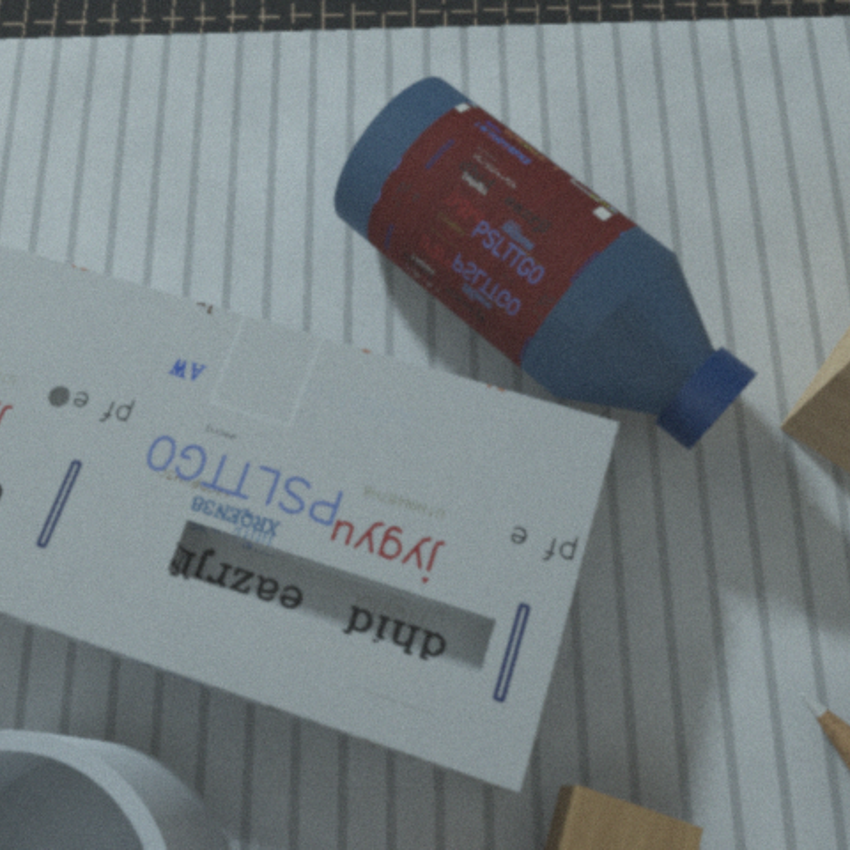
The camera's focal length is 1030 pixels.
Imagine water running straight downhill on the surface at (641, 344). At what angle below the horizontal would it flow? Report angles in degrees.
37
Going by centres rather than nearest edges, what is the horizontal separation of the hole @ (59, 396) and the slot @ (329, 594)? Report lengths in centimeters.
10.2
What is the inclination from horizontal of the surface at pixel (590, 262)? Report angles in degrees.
5
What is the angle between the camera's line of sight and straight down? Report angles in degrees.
19
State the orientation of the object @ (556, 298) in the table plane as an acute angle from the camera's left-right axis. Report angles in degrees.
43
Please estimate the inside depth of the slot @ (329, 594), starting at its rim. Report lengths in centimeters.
1.2
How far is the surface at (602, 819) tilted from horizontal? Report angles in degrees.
0
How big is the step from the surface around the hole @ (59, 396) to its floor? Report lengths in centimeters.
0.3
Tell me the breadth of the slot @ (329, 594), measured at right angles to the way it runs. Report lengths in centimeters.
1.5
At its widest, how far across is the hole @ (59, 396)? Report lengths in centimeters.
0.7
